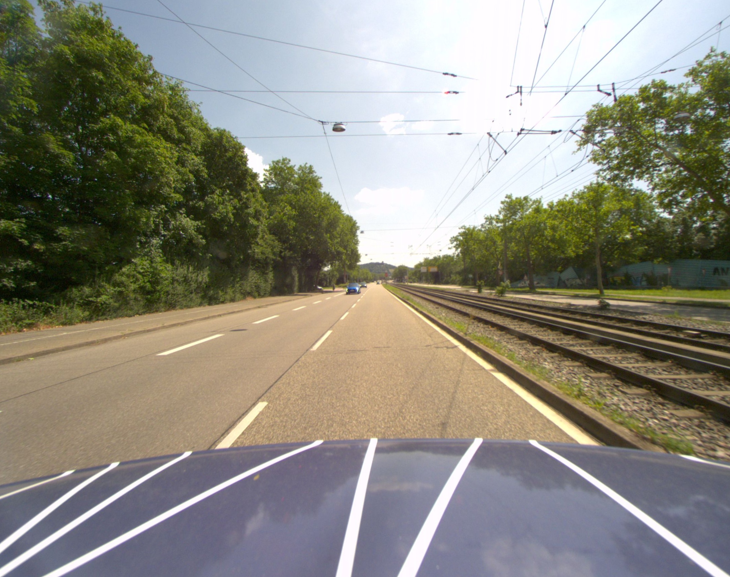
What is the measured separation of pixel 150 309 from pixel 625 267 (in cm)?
6338

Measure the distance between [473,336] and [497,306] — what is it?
412 inches

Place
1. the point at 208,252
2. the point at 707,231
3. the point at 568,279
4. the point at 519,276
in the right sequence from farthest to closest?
the point at 519,276
the point at 568,279
the point at 707,231
the point at 208,252

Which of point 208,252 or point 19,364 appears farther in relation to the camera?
point 208,252

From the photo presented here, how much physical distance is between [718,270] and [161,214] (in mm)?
62053

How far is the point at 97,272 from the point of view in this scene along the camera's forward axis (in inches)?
578

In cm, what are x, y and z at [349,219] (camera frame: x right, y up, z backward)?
(-282, 1256, -5676)

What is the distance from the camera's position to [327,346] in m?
8.13

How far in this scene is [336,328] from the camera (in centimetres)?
1123

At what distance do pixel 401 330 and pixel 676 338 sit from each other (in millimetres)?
7460

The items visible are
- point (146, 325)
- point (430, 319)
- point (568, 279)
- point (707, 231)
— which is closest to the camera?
point (430, 319)

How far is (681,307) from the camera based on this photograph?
54.8 feet

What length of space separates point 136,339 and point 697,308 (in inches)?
1041

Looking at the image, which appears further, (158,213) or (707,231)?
(707,231)

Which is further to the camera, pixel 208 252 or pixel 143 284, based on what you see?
pixel 208 252

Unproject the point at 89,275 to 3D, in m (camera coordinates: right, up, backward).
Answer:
(-12.34, 0.62, -14.32)

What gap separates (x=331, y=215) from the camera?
4155 centimetres

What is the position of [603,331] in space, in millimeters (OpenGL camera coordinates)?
(7059, -1270, -8934)

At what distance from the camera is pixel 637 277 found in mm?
48040

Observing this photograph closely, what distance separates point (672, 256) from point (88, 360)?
6384 centimetres

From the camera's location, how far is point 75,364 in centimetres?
750

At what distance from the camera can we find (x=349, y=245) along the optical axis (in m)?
58.0

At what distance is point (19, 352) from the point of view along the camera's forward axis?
8.50m
